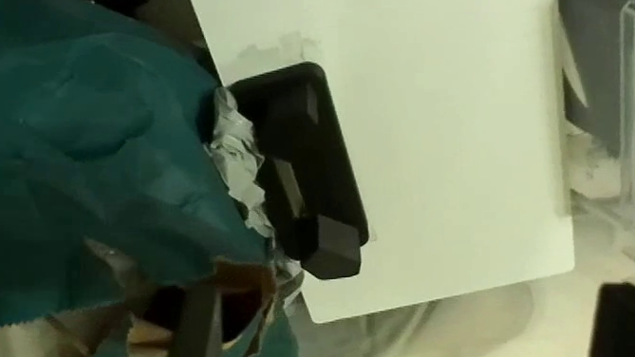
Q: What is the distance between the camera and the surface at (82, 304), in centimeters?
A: Maybe 23.4 centimeters.
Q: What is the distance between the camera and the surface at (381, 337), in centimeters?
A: Maybe 55.5 centimeters.
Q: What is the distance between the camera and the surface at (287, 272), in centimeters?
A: Maybe 50.2 centimeters.
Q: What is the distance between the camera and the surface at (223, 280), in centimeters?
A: Maybe 23.9 centimeters.
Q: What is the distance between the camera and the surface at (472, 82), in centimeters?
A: Maybe 44.0 centimeters.
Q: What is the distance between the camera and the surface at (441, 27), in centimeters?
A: Maybe 42.0 centimeters.
